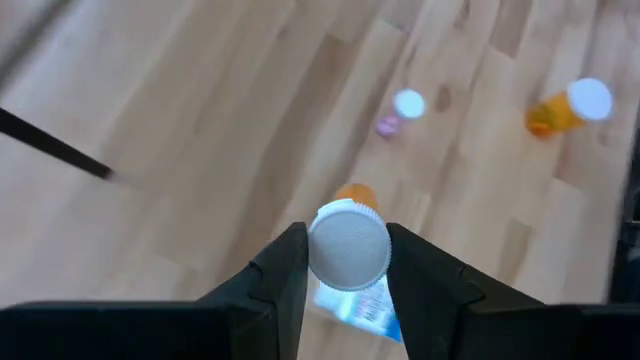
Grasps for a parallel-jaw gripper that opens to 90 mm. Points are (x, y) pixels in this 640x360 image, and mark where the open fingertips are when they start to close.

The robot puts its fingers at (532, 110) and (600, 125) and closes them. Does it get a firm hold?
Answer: Yes

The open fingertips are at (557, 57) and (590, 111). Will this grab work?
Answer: No

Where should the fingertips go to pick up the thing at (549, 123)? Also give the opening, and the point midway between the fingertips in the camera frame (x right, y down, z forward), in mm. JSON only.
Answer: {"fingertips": [[551, 83], [580, 137]], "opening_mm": 66, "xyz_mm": [265, -79, 348]}

